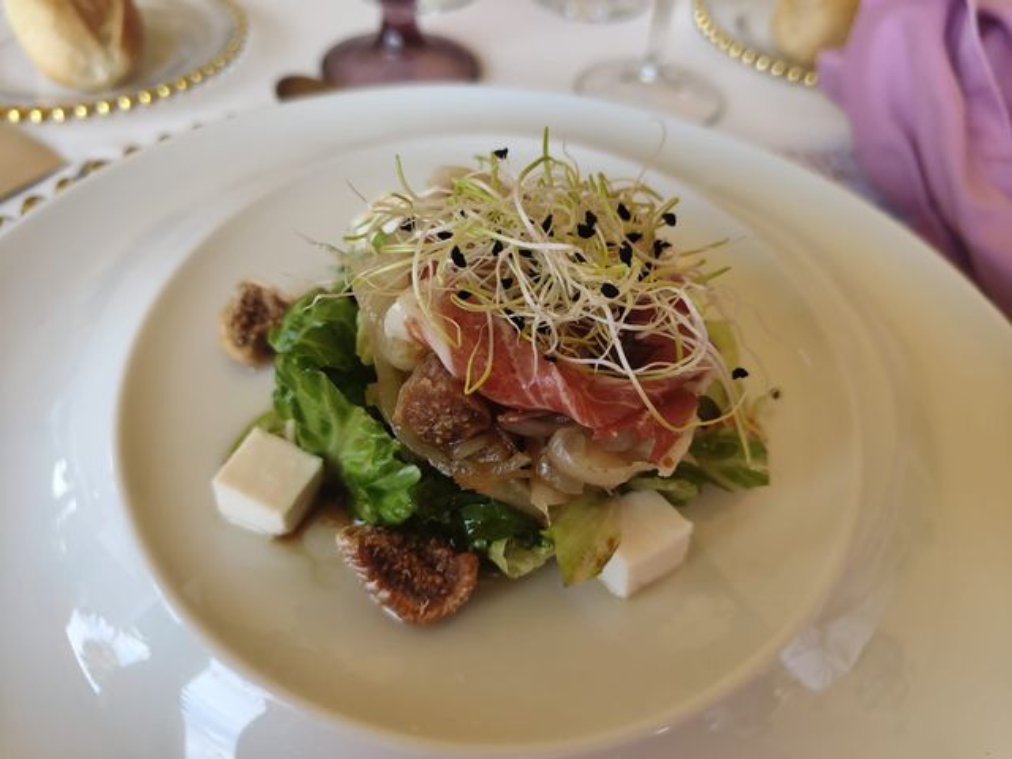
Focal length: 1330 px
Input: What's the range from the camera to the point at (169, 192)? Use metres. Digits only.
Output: 0.379
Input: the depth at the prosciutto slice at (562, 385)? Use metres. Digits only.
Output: 0.301
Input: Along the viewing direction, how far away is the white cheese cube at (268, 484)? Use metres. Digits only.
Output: 0.314
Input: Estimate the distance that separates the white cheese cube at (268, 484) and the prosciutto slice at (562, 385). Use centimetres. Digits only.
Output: 7.4
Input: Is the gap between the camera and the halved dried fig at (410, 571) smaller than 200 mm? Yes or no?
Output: no
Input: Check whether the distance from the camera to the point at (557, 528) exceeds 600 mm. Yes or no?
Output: no
